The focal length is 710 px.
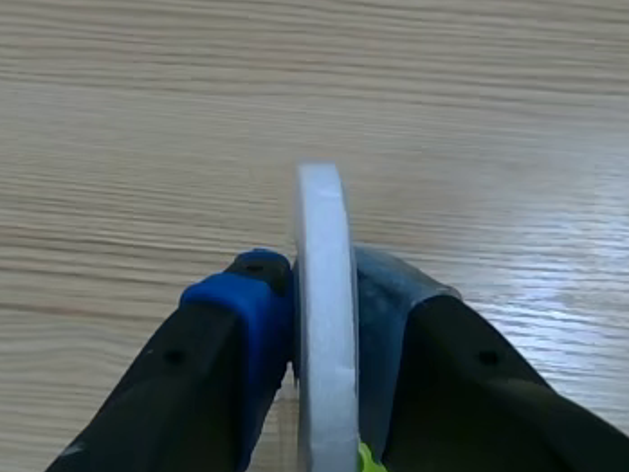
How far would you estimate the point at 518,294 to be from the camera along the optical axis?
22.0 centimetres

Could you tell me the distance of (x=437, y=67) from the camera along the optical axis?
262 millimetres

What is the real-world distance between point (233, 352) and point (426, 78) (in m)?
0.164

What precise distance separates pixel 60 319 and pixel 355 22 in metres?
0.153

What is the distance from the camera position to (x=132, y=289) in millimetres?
209

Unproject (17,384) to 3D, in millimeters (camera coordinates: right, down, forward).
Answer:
(-83, 42, 191)

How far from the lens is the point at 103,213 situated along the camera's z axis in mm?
221

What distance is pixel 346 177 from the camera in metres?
0.235

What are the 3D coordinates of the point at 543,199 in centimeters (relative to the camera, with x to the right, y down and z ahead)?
(7.4, -1.2, 23.8)

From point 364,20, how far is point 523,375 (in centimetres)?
18.8

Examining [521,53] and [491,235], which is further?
[521,53]

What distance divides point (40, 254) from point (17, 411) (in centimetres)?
4.9

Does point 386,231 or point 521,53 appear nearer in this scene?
point 386,231

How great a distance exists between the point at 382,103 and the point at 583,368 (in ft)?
0.356

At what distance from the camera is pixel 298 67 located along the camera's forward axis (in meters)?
0.256

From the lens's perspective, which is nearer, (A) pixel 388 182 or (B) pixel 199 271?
(B) pixel 199 271

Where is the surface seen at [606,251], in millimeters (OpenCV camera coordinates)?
(92, 5, 231)

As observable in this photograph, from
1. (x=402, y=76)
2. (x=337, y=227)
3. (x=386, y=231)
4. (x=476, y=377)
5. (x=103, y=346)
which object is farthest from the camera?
(x=402, y=76)

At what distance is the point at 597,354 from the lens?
8.40 inches

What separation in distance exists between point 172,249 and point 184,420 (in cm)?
12.3

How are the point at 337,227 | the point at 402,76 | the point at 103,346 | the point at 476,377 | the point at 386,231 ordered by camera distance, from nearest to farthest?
the point at 476,377, the point at 337,227, the point at 103,346, the point at 386,231, the point at 402,76

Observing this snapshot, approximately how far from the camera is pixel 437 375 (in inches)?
4.75

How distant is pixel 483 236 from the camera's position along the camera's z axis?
0.229 metres
